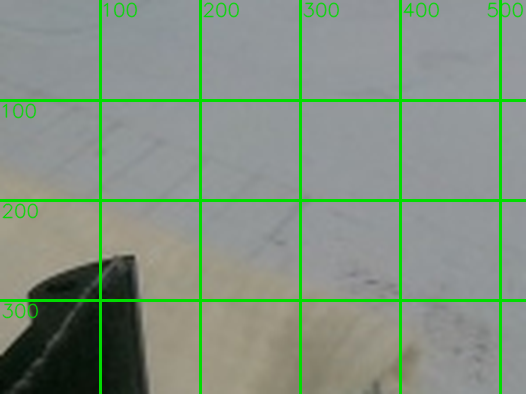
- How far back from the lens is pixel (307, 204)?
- around 25.0 centimetres
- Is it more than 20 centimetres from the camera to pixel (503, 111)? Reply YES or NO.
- YES
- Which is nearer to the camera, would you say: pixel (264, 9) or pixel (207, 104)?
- pixel (207, 104)
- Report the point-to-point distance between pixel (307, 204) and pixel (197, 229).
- around 3.6 centimetres
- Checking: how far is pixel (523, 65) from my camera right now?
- around 31.7 centimetres
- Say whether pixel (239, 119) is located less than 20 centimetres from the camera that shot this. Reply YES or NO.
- NO
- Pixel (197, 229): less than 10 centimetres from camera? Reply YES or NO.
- NO
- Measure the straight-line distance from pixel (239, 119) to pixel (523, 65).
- around 12.3 centimetres
